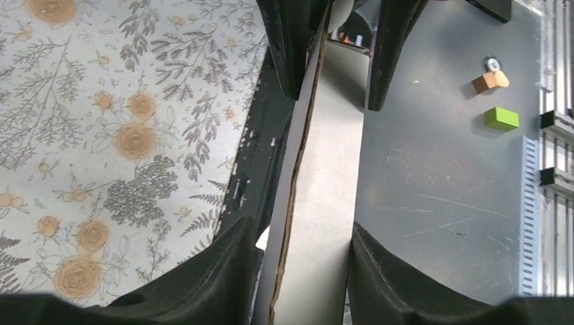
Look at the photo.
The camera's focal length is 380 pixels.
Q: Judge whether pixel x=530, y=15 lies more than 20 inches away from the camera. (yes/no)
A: yes
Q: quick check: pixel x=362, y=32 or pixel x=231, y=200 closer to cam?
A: pixel x=231, y=200
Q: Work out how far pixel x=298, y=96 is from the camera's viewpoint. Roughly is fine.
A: 6 inches
